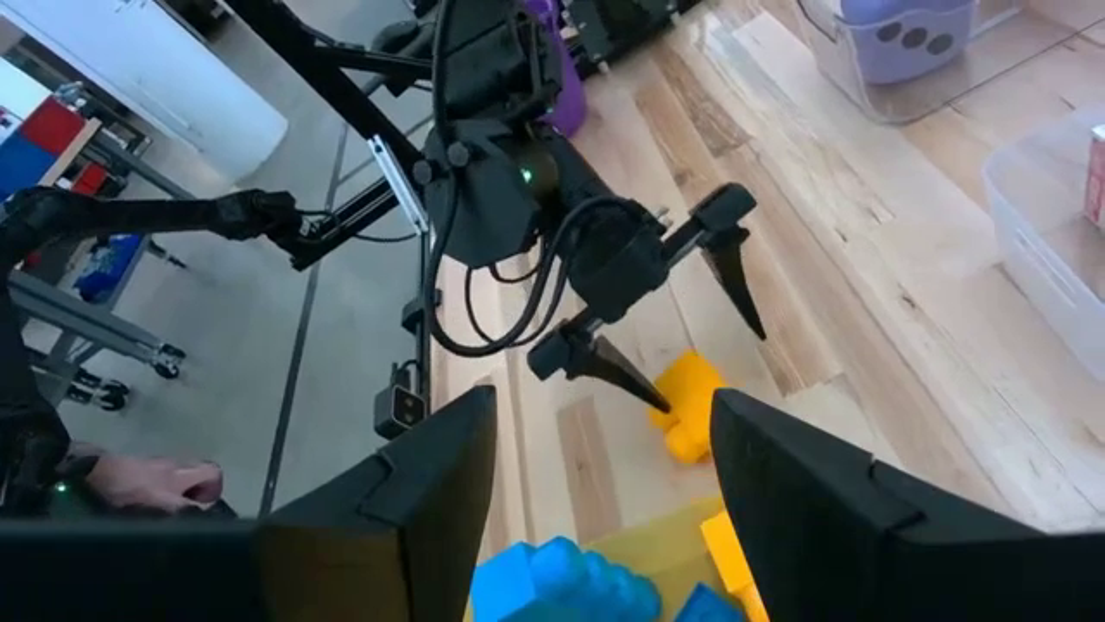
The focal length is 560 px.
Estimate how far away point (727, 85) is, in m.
0.61
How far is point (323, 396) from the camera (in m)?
2.29
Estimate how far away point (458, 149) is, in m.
0.29
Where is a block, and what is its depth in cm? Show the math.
Position in the image: (688, 382)
Opposite edges: (673, 454), (698, 354)
Span in the image = √((698 - 673)² + (454 - 354)²) = 103 px
Actual span ≈ 7.5 cm
Depth = focal length × actual span / span in the image = 560 × 7.5 / 103 = 40.8 cm
